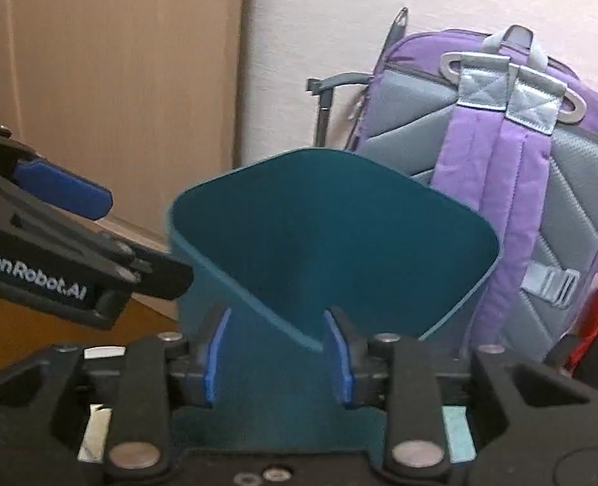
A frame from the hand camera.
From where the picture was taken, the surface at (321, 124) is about 68.5 cm away.
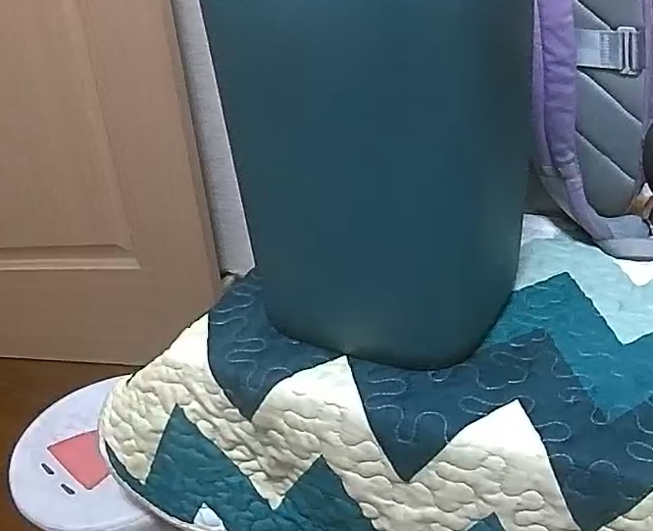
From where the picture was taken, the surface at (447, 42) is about 43.5 cm away.
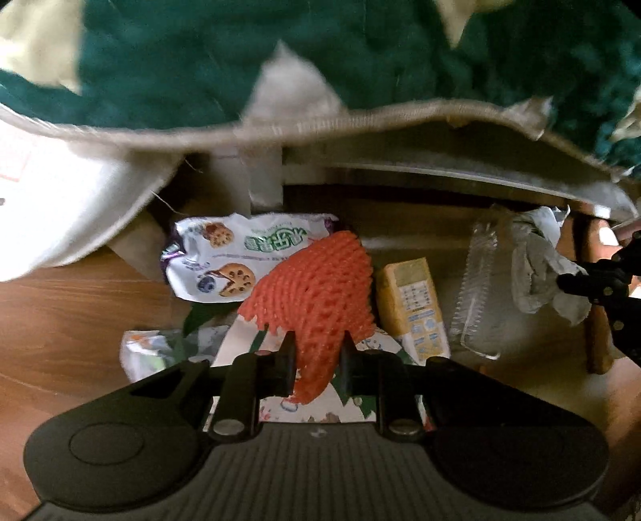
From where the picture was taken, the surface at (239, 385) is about 7.8 cm away.
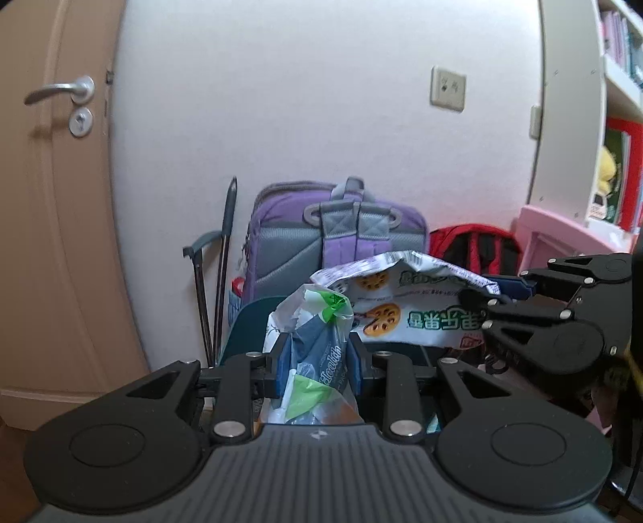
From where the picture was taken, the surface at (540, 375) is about 11.0 cm away.
